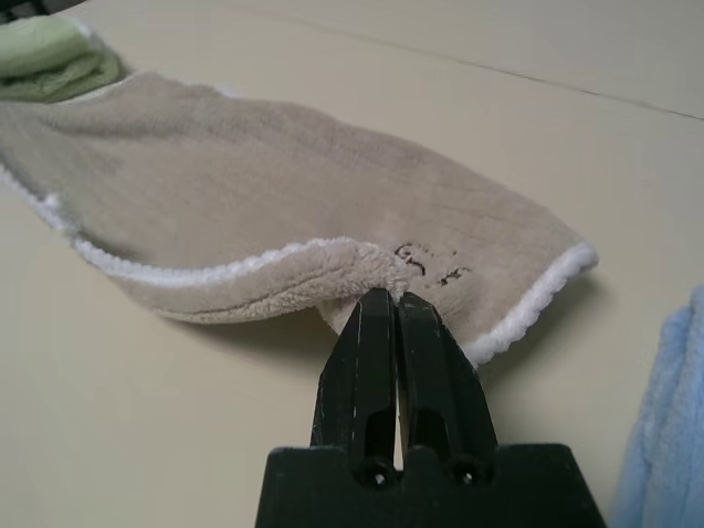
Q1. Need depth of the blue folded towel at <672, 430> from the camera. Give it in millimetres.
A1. around 151 mm

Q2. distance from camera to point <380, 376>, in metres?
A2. around 0.088 m

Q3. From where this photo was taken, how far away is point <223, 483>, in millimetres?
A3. around 176 mm

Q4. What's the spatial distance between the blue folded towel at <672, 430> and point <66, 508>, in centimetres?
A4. around 23.5 cm

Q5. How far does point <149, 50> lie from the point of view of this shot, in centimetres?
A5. around 50.7 cm

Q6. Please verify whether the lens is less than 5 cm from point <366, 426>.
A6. no

